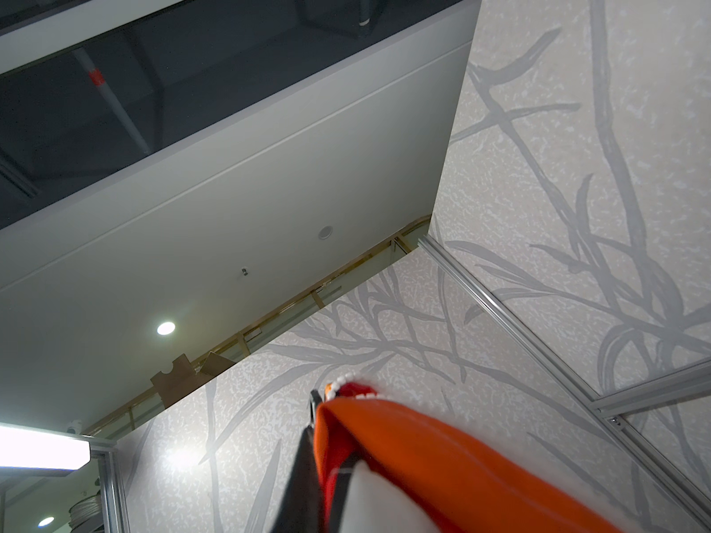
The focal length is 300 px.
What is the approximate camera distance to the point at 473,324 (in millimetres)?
847

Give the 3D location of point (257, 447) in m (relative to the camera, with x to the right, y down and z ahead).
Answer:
(-0.240, 0.412, 0.703)

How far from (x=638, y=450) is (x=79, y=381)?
9.332 feet

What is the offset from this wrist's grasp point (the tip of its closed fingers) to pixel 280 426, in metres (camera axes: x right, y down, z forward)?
(-0.178, 0.321, 0.631)

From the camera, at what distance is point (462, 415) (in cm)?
73.4

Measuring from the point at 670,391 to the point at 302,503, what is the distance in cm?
72.3

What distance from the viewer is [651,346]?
578 millimetres

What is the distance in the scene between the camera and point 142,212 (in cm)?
145.0

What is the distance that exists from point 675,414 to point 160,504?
1.049 metres

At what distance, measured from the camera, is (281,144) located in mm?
1696

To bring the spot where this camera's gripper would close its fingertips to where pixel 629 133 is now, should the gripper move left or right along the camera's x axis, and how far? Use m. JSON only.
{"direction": "right", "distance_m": 0.379}

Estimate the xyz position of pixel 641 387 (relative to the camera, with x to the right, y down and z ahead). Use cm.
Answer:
(49.9, 20.0, 59.6)

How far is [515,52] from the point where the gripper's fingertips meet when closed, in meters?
0.621

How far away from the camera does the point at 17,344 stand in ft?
4.808

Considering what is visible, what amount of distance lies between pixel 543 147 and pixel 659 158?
14.6 centimetres

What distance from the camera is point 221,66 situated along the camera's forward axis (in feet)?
6.273

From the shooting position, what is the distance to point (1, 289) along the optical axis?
1.252 metres

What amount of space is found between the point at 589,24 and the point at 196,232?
1808 millimetres

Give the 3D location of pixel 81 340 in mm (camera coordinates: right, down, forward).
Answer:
(-1733, 435, 1694)

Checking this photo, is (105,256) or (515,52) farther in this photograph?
(105,256)

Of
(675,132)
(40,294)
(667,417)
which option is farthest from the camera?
(40,294)

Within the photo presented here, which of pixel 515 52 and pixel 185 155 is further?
pixel 185 155

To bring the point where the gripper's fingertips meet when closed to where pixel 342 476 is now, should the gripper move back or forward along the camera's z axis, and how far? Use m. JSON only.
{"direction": "back", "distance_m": 0.024}

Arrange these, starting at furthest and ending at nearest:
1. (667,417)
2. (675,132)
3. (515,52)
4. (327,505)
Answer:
1. (667,417)
2. (515,52)
3. (675,132)
4. (327,505)

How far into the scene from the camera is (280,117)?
5.244ft

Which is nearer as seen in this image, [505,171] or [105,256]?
[505,171]

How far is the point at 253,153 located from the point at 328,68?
62.5cm
